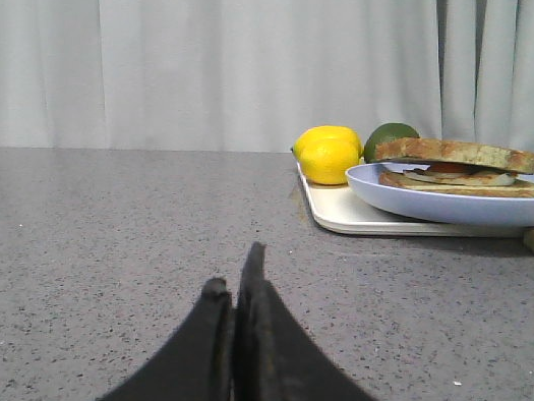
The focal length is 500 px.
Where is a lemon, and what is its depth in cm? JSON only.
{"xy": [325, 158], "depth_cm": 57.7}
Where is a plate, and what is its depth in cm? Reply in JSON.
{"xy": [438, 208], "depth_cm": 41.0}
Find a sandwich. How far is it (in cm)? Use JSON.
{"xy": [463, 168], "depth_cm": 49.0}
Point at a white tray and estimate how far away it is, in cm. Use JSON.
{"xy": [339, 211], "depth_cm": 51.3}
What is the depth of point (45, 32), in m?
0.73
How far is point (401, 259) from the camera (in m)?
0.41
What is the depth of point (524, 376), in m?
0.27
